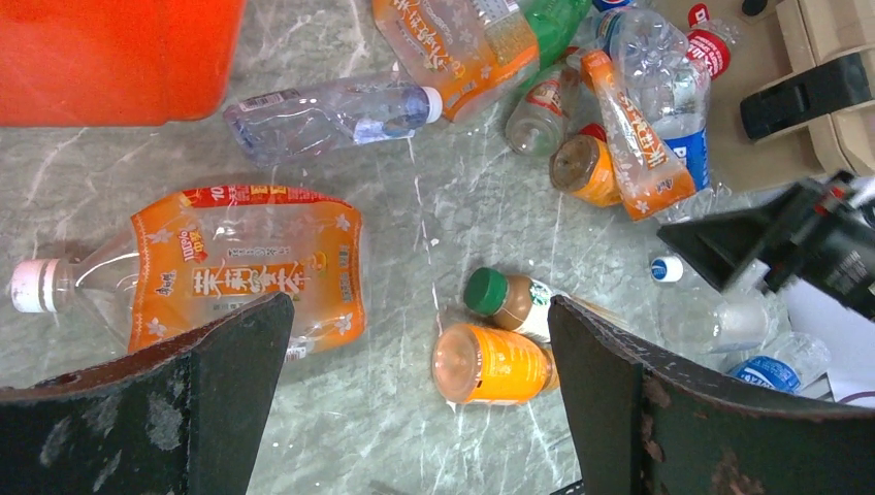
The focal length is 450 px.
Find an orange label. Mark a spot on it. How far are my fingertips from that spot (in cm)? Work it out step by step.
Where the fingertips would meet: pixel (418, 302), depth ≈ 14.9 cm
Orange label: pixel (238, 242), depth ≈ 28.8 cm
Ahead = object depth - fingertip depth = 28.8 - 14.9 = 13.9 cm
Right of the fingertips ≈ -12.2 cm
Down from the fingertips ≈ -2.2 cm
Straight-line distance = √(ahead² + right² + down²) = √(13.9² + (-12.2)² + (-2.2)²) = 18.6 cm
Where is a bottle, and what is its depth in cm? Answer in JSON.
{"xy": [293, 124], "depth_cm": 32.7}
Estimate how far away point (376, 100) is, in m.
0.355
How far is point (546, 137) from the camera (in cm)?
43.3
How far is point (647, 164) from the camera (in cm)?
42.8
